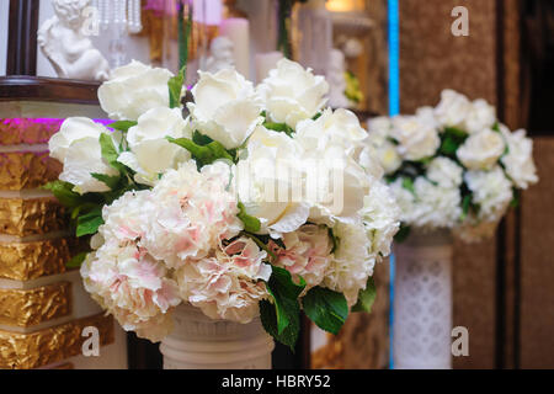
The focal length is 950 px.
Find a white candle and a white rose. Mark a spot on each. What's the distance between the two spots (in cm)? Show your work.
White candle: pixel (239, 42), depth ~ 197.8 cm
White rose: pixel (272, 181), depth ~ 129.5 cm
Difference across the image ~ 30.9 cm
Depth difference = 197.8 - 129.5 = 68.3 cm
Straight-line distance = sqrt(difference across the image**2 + depth difference**2) = sqrt(30.9**2 + 68.3**2) = 75.0 cm
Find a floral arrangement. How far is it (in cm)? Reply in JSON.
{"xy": [224, 200], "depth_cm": 130.7}
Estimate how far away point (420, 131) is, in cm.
213.1
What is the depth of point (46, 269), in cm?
154.5
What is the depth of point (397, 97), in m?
2.876
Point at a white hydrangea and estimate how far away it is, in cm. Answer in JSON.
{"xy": [131, 271], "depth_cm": 133.5}
